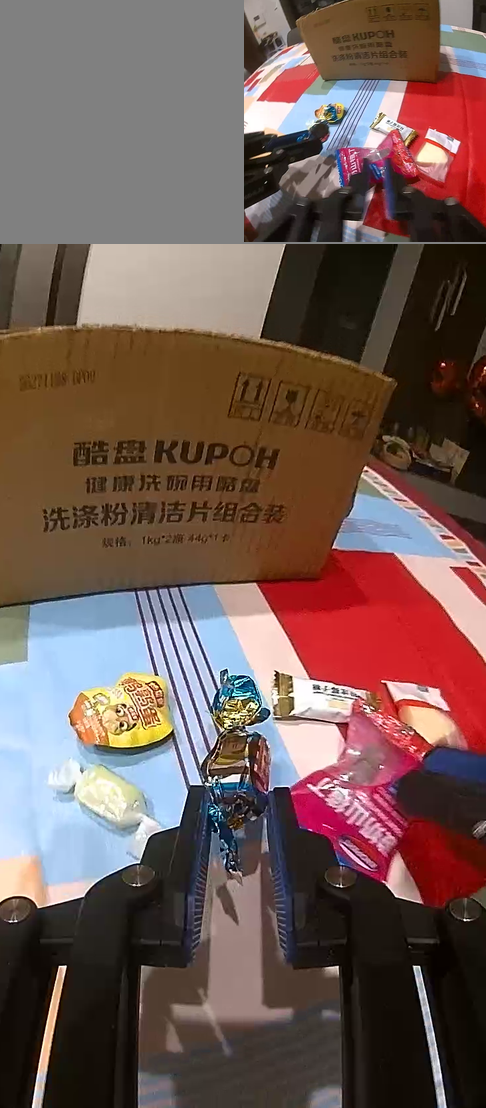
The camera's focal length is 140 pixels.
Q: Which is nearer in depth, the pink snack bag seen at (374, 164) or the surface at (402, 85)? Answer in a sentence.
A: The pink snack bag seen at (374, 164) is the nearer one.
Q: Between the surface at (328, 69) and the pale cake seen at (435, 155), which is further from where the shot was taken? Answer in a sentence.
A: That would be the surface at (328, 69).
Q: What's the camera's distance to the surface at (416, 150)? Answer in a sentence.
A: The camera is 15.1 centimetres from the surface at (416, 150).
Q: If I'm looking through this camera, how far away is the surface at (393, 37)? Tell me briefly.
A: Roughly 17.1 centimetres.
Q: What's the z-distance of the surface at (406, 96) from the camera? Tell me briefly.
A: About 20.7 centimetres from the camera.
